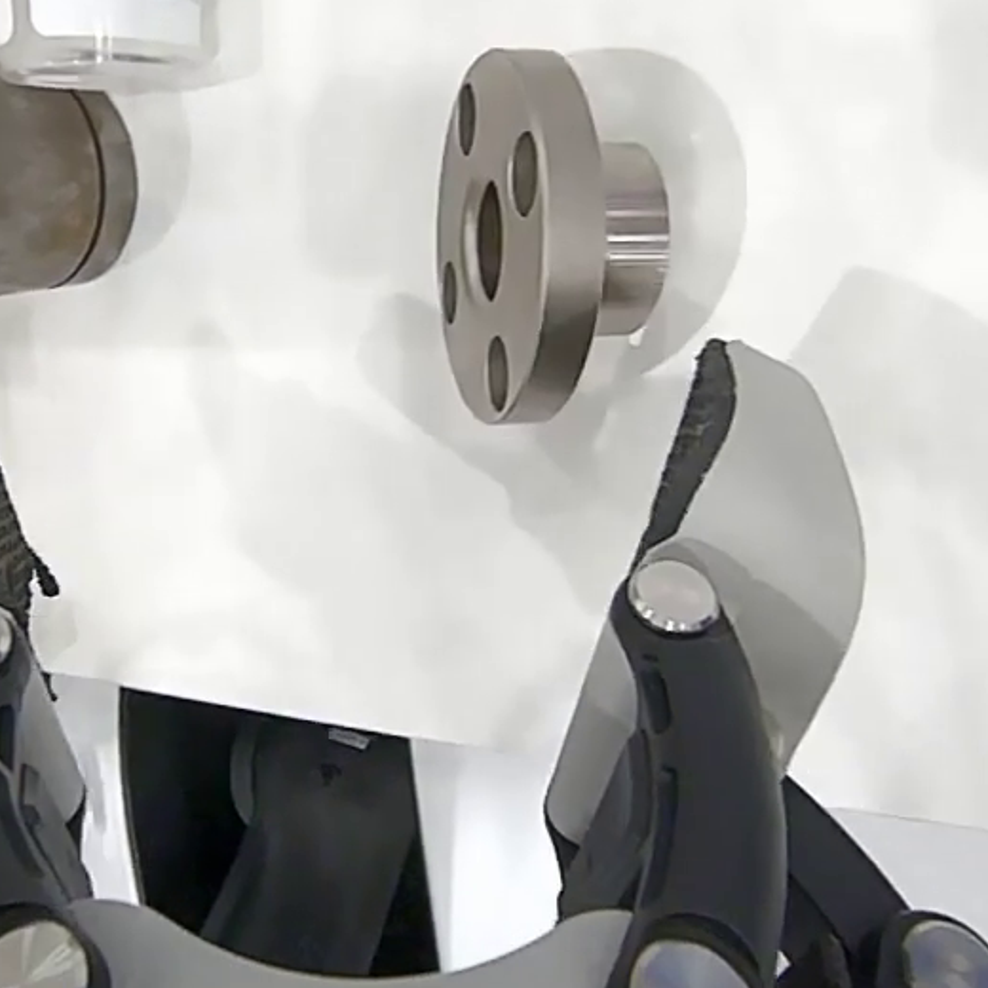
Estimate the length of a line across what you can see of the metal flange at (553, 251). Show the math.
Physical size ≈ 5.0 cm
Opposite edges: (553, 54), (553, 415)
Apparent size = 415 − 54 = 361 px
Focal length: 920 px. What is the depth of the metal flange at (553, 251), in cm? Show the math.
Distance = focal length × physical size / apparent size = 920 × 5.0 / 361 = 12.7 cm
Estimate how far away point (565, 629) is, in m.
0.176
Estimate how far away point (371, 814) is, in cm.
72.4
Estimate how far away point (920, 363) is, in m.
0.136
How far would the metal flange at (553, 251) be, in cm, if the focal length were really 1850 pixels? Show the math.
Distance = focal length × physical size / apparent size = 1850 × 5.0 / 361 = 25.6 cm
